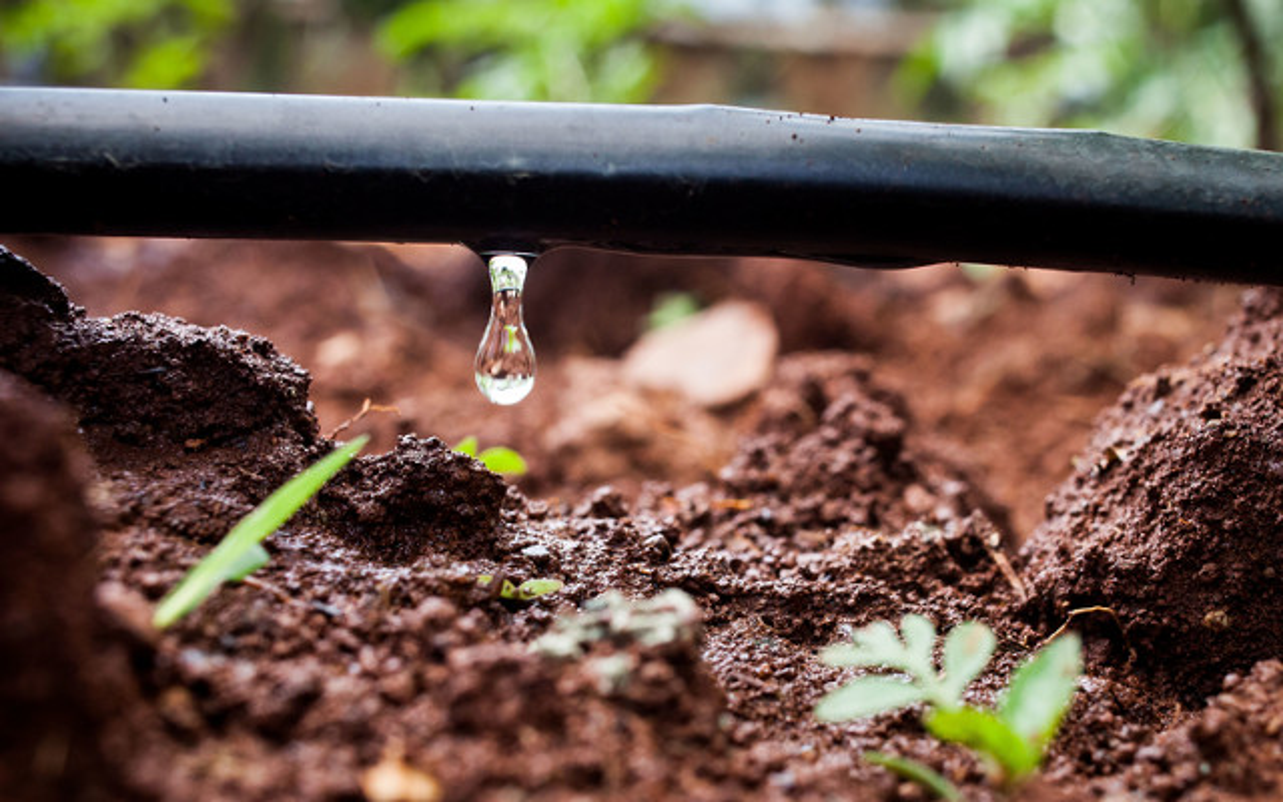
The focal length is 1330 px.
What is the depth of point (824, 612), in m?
0.153
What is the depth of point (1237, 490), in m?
0.148
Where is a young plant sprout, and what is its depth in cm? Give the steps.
Position in the image: (945, 692)
Edges: (820, 658), (1063, 712)
Span in the image = sqrt((1063 - 820)**2 + (712 - 658)**2) = 249 px
Physical span ~ 2.2 cm
Distance from the camera = focal length * physical span / span in the image = 1330 * 2.2 / 249 = 11.8 cm
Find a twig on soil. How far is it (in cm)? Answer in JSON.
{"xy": [1091, 612], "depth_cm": 15.2}
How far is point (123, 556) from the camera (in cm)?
12.3
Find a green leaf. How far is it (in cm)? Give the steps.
Position in the image: (249, 536)
Edges: (153, 624), (365, 436)
Span in the image = sqrt((365 - 153)**2 + (624 - 436)**2) = 283 px
Physical span ~ 2.5 cm
Distance from the camera = focal length * physical span / span in the image = 1330 * 2.5 / 283 = 11.7 cm
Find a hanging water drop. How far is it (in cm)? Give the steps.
Position in the image: (506, 335)
Edges: (504, 404), (508, 253)
Span in the image = sqrt((508 - 504)**2 + (404 - 253)**2) = 151 px
Physical span ~ 1.8 cm
Distance from the camera = focal length * physical span / span in the image = 1330 * 1.8 / 151 = 15.9 cm
